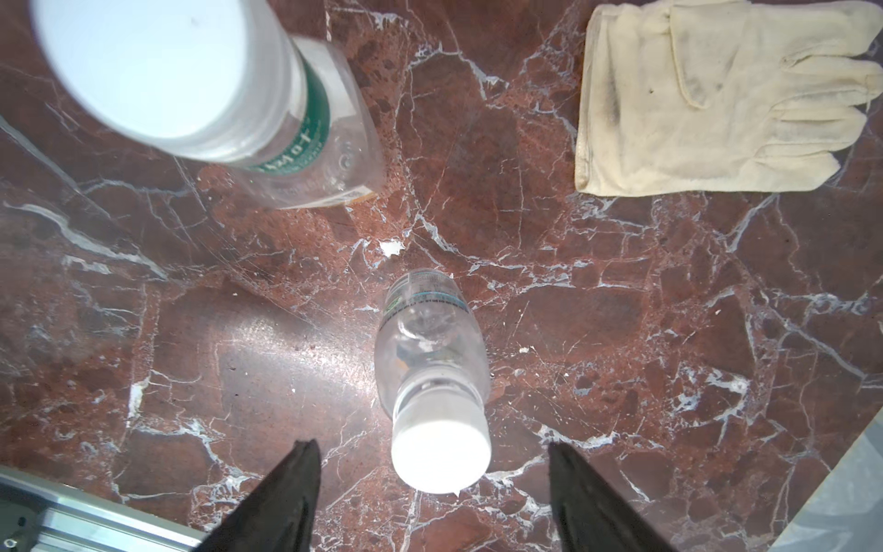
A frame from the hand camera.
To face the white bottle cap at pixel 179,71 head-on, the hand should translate 49 millimetres left and 94 millimetres up.
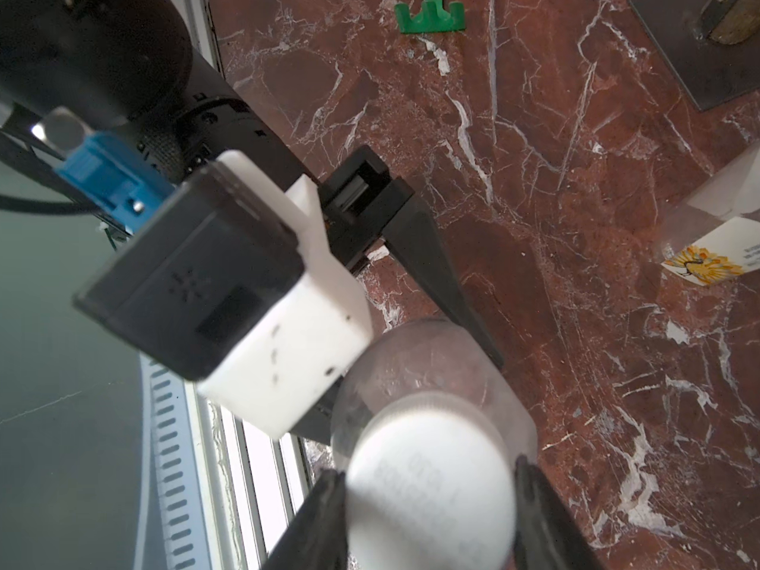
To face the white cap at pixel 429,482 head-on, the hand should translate 0 millimetres right and 6 millimetres up.
